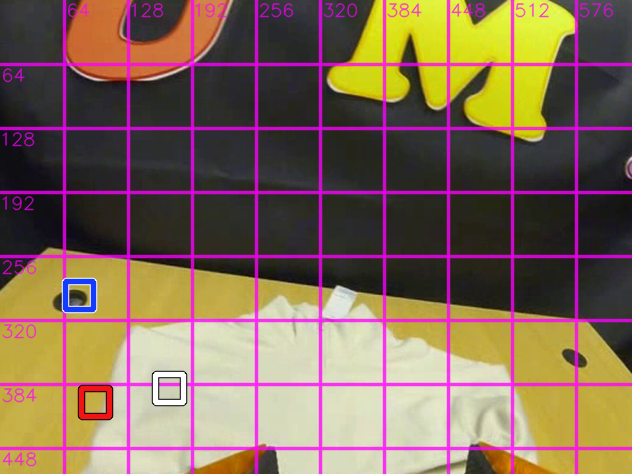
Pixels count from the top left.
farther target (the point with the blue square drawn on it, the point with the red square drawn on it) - The point with the blue square drawn on it
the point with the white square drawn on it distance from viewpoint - 362mm
